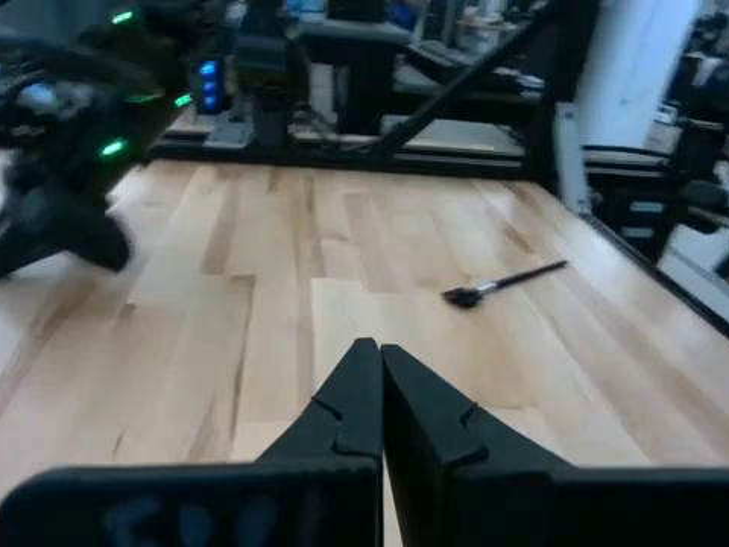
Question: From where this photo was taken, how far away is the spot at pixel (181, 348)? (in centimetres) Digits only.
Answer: 30.3

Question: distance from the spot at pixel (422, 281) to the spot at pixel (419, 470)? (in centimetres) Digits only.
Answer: 34.3

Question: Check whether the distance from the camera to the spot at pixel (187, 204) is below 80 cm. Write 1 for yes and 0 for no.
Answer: 1

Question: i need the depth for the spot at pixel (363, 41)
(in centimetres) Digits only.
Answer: 88.9

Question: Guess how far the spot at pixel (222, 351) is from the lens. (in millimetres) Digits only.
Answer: 306

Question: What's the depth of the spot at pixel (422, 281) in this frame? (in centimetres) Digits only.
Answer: 41.2

